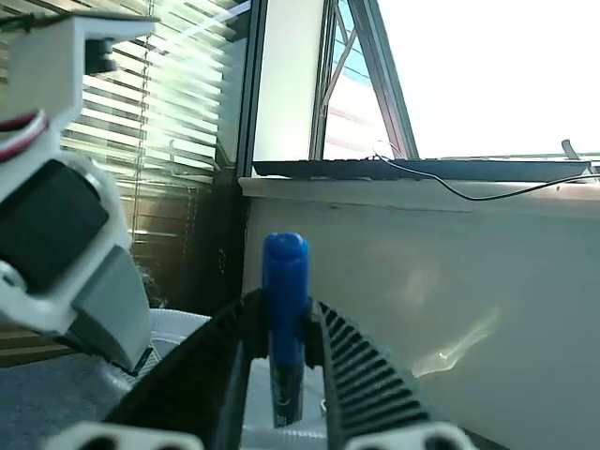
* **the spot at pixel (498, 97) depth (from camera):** 0.852 metres
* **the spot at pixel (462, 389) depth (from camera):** 0.466 metres
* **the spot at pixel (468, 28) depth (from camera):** 0.811 metres
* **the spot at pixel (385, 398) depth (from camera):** 0.086 metres
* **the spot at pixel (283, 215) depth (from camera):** 0.689 metres
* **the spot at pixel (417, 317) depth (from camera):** 0.507 metres
